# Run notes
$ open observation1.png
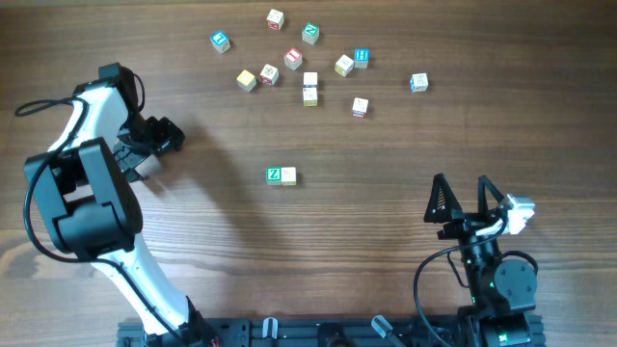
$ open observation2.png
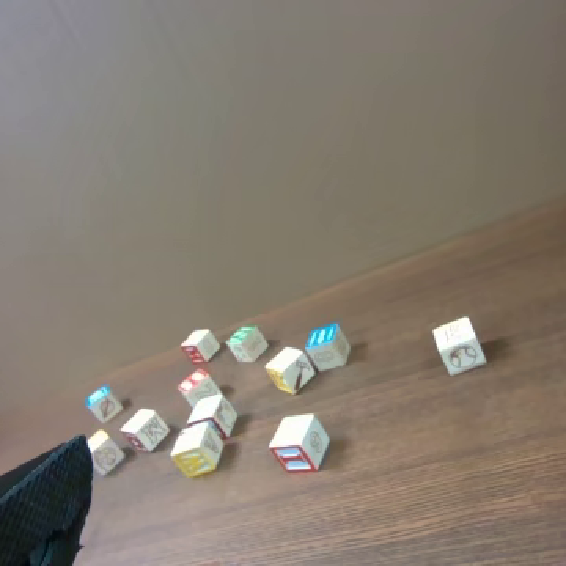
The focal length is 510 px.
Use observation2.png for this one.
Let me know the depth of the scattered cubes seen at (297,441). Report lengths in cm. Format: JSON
{"result_cm": 36.6}
